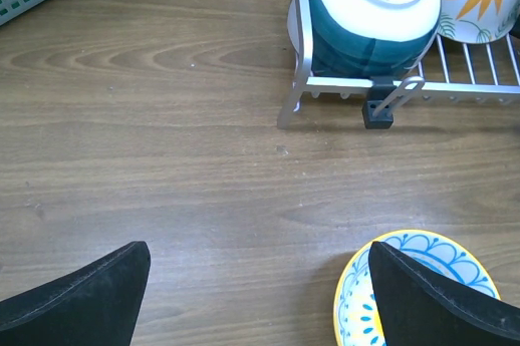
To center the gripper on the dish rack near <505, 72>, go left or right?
right
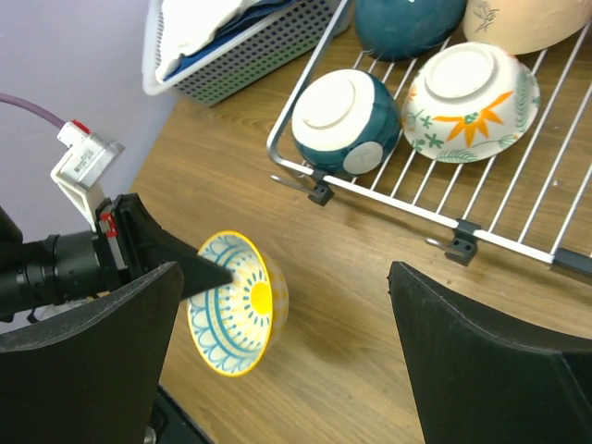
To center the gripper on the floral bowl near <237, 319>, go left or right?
left
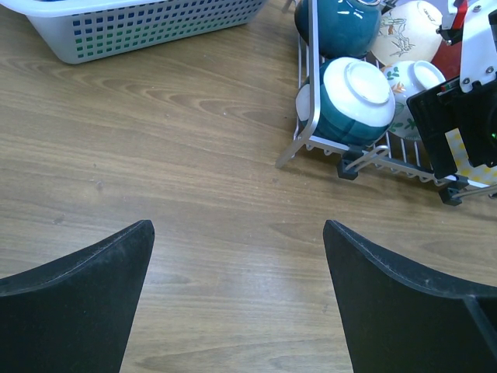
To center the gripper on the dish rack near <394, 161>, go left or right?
right
